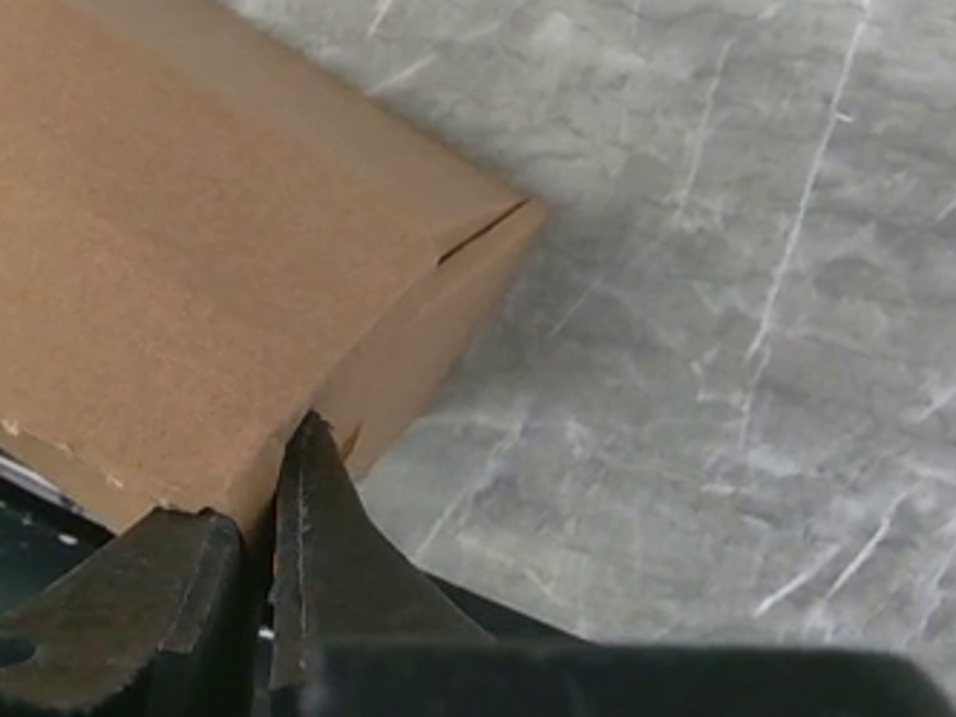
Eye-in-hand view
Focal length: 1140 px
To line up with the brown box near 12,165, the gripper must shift left.
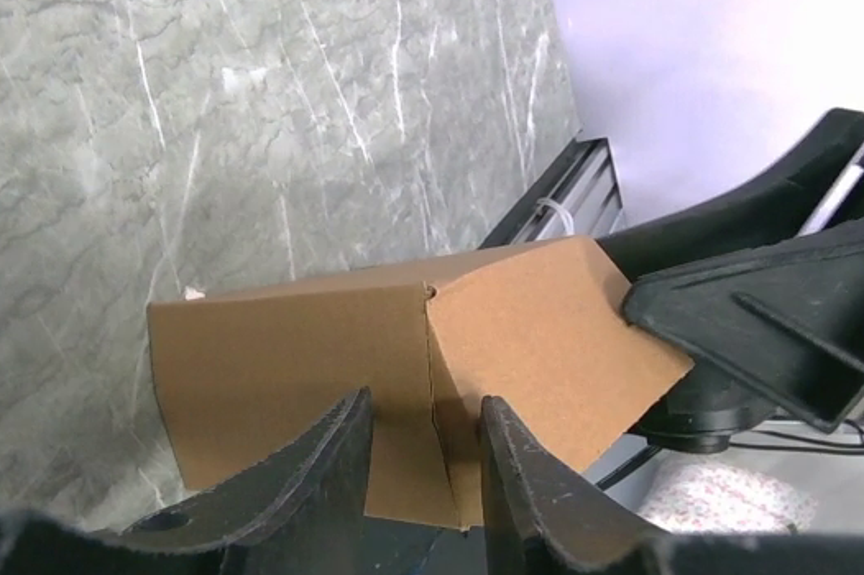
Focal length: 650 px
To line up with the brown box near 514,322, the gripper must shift right.
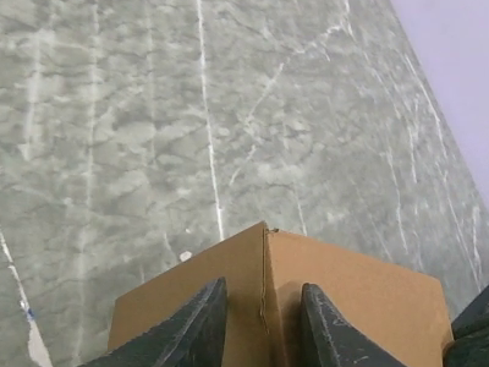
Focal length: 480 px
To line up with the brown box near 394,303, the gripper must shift right.
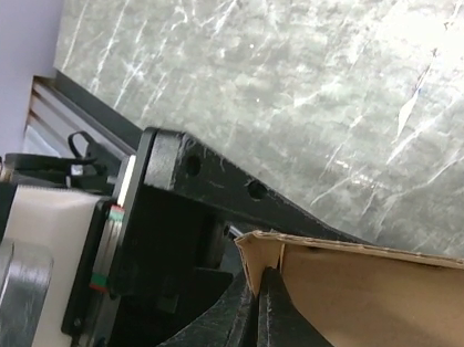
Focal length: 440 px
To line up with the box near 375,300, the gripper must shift right.
